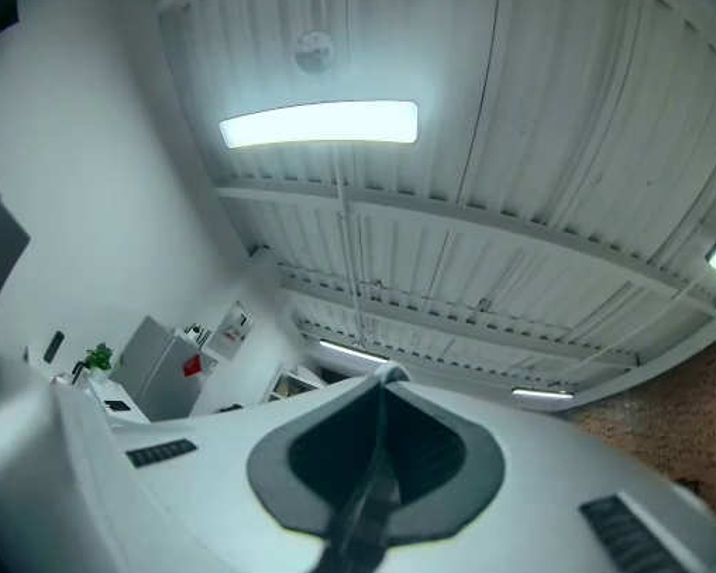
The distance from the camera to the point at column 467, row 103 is 31 inches.
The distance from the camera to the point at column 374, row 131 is 29 inches.
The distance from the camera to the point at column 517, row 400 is 127 inches.
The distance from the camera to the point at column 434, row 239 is 63 inches.
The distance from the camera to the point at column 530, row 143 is 31 inches.
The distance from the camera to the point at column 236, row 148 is 60 inches.
